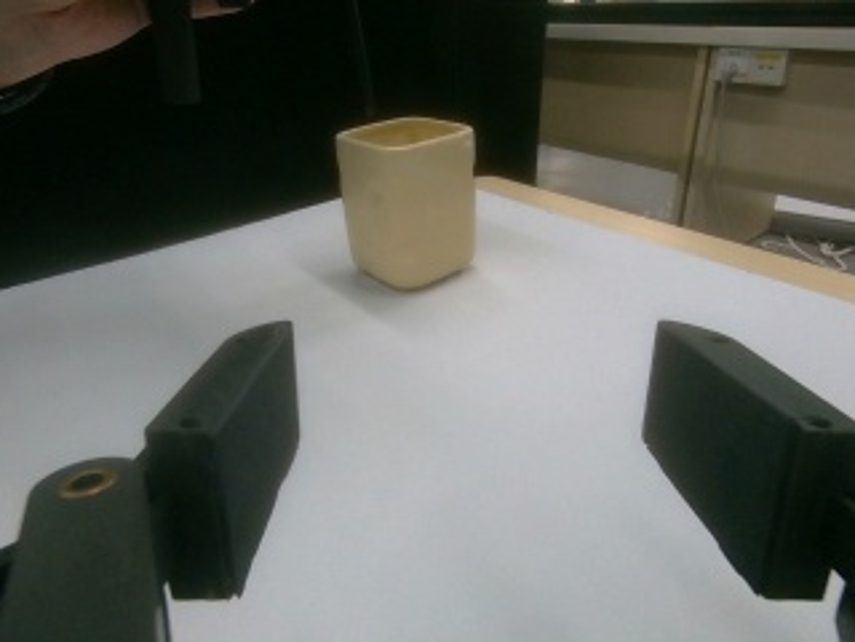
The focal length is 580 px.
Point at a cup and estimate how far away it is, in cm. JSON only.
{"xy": [404, 156], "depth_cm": 39.1}
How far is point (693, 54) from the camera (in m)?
1.597
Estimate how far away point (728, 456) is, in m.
0.082
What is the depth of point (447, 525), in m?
0.254
